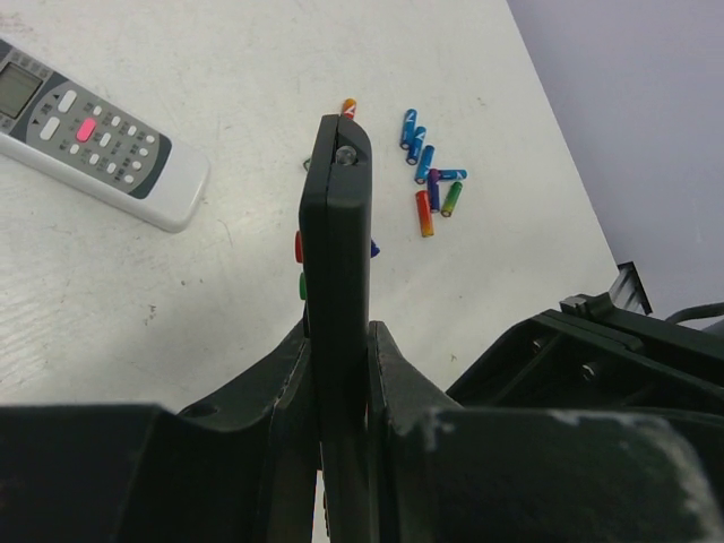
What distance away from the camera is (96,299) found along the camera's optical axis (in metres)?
0.238

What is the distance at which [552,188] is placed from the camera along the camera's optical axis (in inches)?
23.56

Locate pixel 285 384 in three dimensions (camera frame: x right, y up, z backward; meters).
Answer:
(-0.015, -0.022, -0.090)

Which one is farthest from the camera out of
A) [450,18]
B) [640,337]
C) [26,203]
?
[450,18]

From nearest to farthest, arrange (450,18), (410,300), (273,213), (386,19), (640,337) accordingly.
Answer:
(640,337) < (273,213) < (410,300) < (386,19) < (450,18)

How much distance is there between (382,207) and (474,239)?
126 millimetres

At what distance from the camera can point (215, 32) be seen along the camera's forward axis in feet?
1.039

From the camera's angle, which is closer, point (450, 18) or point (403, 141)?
point (403, 141)

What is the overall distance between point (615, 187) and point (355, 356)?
704 mm

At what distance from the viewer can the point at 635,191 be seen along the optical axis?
655 millimetres

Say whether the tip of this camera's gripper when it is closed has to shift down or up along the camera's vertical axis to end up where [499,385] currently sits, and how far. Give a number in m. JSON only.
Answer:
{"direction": "down", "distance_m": 0.025}

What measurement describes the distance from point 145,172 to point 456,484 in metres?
0.265

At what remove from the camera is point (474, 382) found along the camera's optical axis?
17.6cm

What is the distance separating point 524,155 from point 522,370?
460 millimetres

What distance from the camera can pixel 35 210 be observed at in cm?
22.8

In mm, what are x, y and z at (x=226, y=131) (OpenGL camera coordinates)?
(-92, 100, -307)

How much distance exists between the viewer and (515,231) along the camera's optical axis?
1.694 ft

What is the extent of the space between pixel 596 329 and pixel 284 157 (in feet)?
0.825

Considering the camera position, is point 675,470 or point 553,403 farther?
point 553,403

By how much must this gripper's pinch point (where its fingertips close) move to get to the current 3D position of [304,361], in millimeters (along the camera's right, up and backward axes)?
(-8, -3, 46)

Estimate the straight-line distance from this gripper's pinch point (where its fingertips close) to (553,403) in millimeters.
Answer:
76

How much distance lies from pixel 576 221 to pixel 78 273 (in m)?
0.604

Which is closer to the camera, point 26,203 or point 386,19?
point 26,203

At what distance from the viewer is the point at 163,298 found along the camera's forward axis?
25.9cm

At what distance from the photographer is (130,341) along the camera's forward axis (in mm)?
244

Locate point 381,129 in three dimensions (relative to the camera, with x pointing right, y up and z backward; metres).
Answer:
(0.020, 0.134, -0.406)

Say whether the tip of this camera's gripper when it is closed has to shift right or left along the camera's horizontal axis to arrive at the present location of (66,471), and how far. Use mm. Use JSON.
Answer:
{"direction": "left", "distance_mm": 16}
